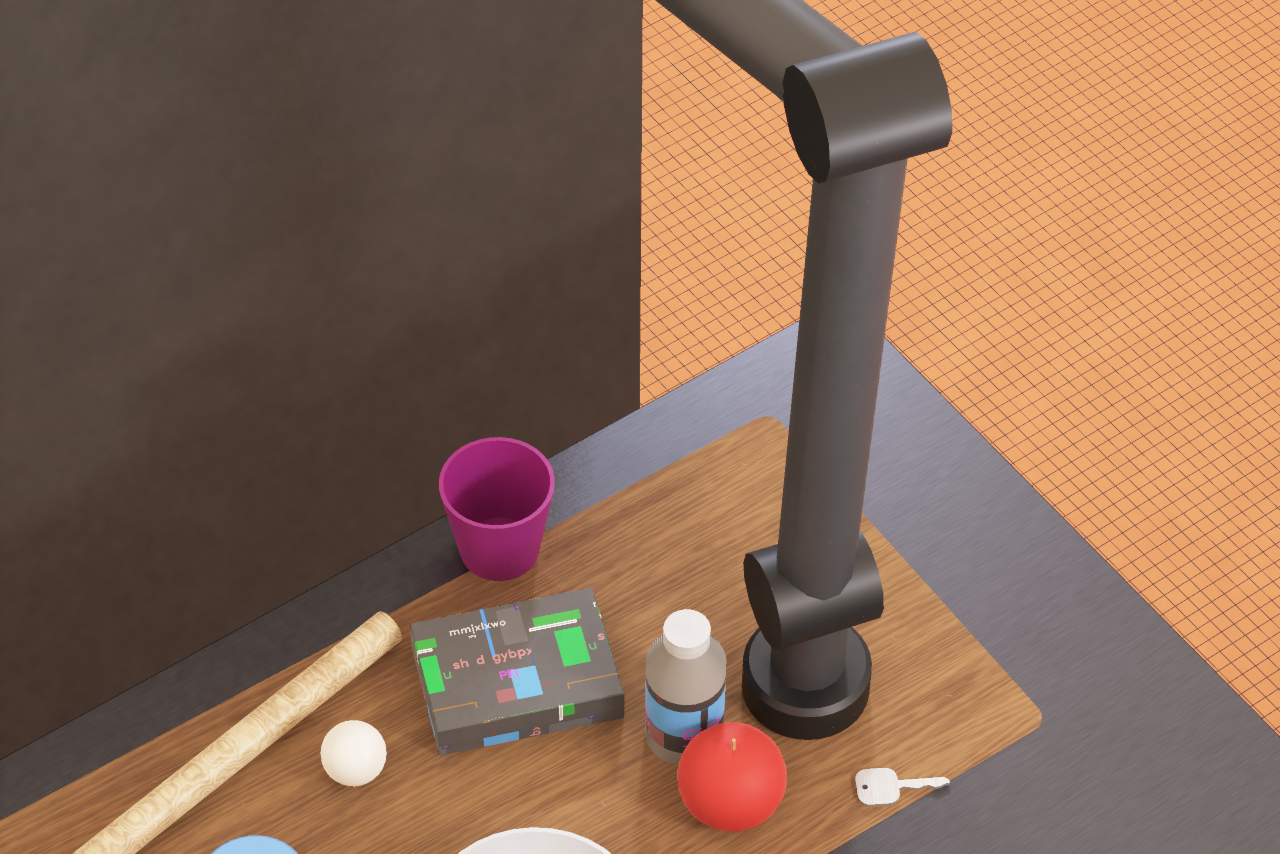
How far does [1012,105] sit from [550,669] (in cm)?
167.4

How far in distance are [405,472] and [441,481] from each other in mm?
519

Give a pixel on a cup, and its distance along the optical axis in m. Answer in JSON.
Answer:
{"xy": [497, 505], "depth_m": 2.366}

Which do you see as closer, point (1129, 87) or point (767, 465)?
point (767, 465)

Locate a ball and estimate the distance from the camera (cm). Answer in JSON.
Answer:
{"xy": [353, 753], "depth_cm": 220.9}

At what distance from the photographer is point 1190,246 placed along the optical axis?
11.983 feet

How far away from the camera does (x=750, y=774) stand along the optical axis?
217.5 cm

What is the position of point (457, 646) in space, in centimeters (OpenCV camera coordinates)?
(-12.2, 14.6, 227.4)

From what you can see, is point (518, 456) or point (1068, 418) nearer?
point (518, 456)

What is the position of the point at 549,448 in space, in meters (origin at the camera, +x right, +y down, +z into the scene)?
(-0.078, 0.018, 2.928)

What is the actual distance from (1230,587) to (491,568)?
124.7cm

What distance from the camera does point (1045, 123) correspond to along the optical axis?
3.77 metres

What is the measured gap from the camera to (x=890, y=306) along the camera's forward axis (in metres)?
3.60

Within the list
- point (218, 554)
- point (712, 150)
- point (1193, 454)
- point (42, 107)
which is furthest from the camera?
point (712, 150)

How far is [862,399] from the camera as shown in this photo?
78.77 inches

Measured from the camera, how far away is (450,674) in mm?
2260

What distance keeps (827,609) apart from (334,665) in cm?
34.1

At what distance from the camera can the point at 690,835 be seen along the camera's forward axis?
221.7cm

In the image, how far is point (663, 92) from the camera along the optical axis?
379.3 cm
